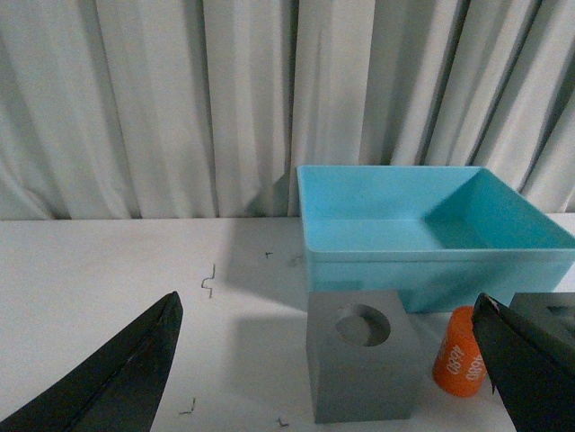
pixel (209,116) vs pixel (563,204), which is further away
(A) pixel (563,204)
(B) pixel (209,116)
A

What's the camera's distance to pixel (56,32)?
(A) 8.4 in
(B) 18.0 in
B

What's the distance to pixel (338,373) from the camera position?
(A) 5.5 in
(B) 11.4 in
B

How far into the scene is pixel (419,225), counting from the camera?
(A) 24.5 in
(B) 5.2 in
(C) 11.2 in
A

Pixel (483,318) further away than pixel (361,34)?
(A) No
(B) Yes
A

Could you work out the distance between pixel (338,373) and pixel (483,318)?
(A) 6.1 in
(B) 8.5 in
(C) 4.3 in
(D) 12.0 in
B

